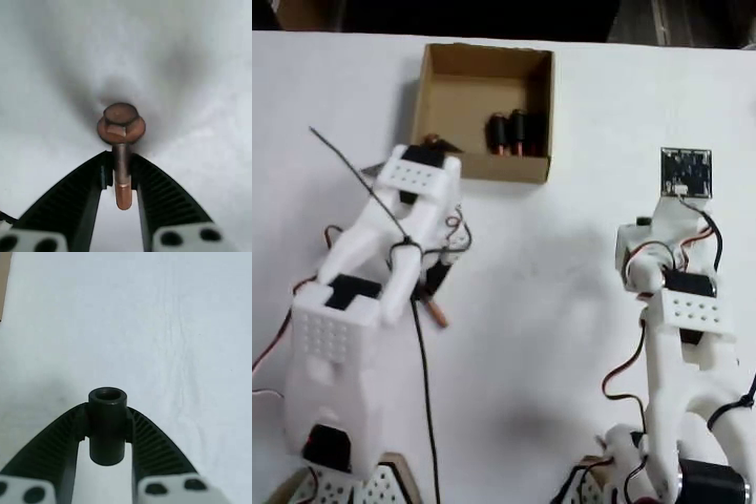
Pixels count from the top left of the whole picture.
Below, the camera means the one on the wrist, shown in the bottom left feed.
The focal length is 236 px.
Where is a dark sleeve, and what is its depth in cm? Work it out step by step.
Pixel: (108, 428)
Edges: (108, 387), (111, 465)
Size in the image = √((111 − 108)² + (465 − 387)²) = 78 px
Actual size ≈ 4.4 cm
Distance = focal length × actual size ÷ size in the image = 236 × 4.4 ÷ 78 = 13.3 cm
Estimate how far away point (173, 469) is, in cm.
8.4
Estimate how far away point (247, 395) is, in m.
0.186
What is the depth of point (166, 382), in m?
0.189
